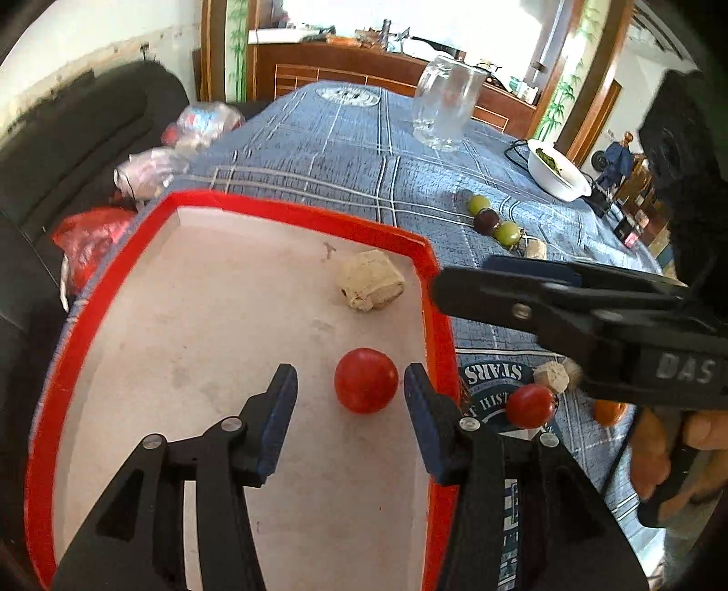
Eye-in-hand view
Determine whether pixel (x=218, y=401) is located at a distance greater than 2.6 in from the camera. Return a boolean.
true
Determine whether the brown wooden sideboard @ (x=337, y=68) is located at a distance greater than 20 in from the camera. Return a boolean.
true
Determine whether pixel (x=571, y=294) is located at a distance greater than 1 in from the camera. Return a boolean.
true
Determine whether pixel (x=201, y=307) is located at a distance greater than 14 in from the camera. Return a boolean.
false
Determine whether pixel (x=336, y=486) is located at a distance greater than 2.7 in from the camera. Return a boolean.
true
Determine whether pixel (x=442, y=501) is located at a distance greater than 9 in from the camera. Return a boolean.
false
